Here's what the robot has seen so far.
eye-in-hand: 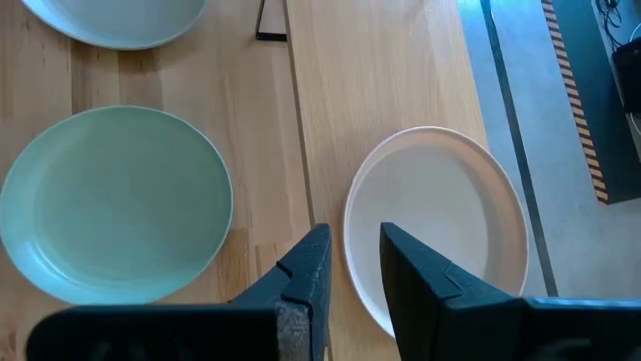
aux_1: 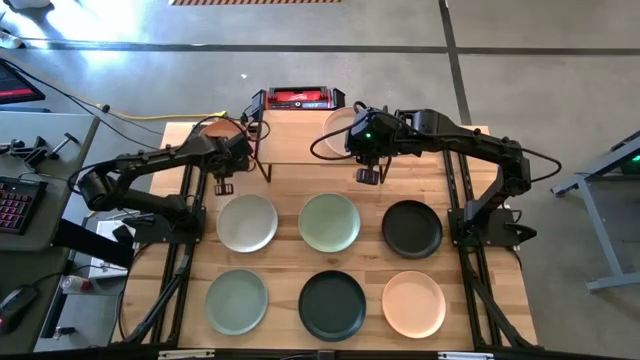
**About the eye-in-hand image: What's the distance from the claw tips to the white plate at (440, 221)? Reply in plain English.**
21.3 cm away.

